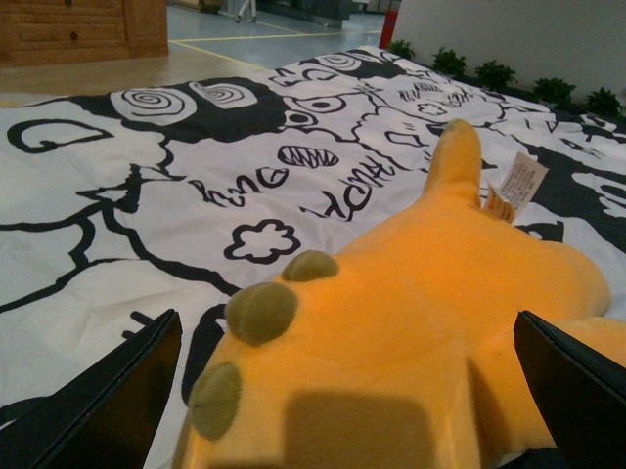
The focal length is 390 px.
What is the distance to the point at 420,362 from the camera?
12.7 cm

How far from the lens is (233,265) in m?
0.310

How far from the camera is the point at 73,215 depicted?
32.2 cm

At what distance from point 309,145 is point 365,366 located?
1.553 feet

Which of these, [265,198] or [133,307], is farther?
[265,198]

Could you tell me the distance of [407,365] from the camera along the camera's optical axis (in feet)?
0.406

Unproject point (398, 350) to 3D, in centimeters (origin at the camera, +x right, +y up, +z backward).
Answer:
(2.8, -3.6, -12.5)

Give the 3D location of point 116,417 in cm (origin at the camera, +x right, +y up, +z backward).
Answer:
(-3.7, -3.4, -7.3)

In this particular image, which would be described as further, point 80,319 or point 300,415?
point 80,319

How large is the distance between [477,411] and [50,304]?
0.250m

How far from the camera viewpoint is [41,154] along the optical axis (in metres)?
0.382

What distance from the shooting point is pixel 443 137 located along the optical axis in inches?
9.40

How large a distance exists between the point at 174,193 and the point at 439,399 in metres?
0.317

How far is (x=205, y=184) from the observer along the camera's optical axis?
415 mm

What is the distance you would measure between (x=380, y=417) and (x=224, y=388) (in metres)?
0.045

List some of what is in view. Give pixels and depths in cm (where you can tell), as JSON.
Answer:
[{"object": "plush", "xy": [412, 322], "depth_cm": 13.4}, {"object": "wooden cabinet", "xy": [77, 29]}, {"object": "paper tag", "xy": [517, 187], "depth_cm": 22.6}]

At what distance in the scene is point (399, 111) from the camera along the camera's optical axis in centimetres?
76.7

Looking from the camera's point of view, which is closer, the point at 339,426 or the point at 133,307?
the point at 339,426
